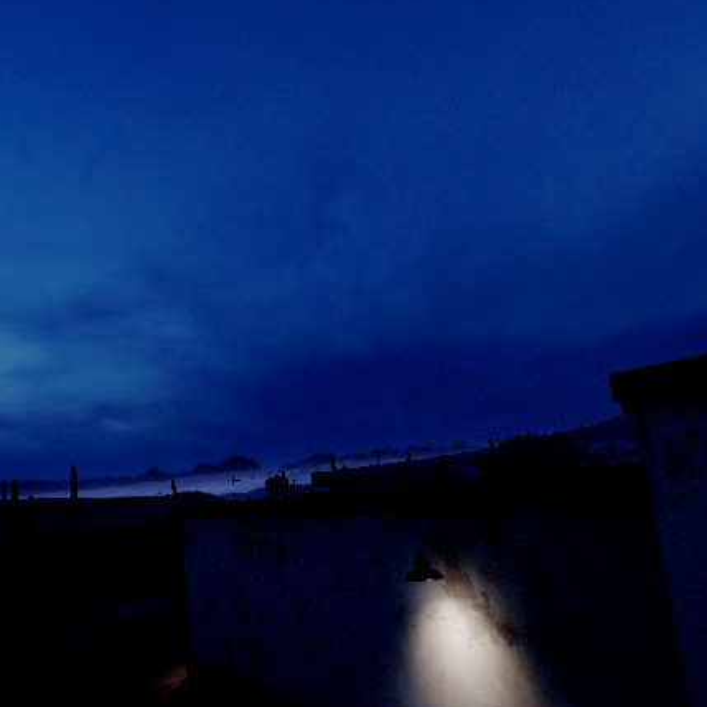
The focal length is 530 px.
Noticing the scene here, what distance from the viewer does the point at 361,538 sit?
763 centimetres

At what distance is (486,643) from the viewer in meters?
5.98

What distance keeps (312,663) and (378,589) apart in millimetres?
2260

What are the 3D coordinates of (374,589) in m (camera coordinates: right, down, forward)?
(0.30, 3.44, 7.34)

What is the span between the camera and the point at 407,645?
22.4 ft

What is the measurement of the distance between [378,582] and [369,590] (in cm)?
23

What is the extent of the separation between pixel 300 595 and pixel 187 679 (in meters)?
5.63

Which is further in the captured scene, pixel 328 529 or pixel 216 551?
pixel 216 551

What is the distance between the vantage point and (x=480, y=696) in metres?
5.97

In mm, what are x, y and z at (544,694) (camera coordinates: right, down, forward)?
(2024, 3647, 5434)

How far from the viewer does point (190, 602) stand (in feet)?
38.3

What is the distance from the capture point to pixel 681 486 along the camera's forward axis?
3.39 m

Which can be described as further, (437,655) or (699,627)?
(437,655)

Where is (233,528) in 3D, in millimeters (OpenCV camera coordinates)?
(-2504, 3656, 10397)

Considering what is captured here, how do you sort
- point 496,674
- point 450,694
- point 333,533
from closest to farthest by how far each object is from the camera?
point 496,674 < point 450,694 < point 333,533

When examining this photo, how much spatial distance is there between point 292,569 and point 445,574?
3.37 m

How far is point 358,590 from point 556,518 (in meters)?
3.40

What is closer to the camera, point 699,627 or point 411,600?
point 699,627

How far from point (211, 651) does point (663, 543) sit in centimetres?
1045

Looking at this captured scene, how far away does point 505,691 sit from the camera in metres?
5.75

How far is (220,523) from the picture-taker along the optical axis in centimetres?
1082

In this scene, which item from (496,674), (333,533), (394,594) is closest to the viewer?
(496,674)

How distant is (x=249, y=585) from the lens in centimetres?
980
